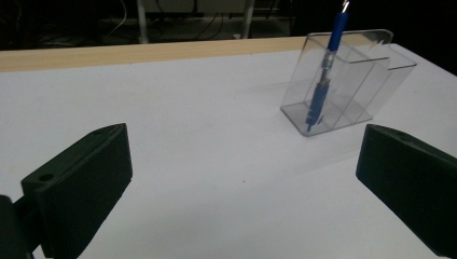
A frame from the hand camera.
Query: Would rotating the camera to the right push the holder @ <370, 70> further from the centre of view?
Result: no
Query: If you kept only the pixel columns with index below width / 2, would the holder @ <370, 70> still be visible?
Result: no
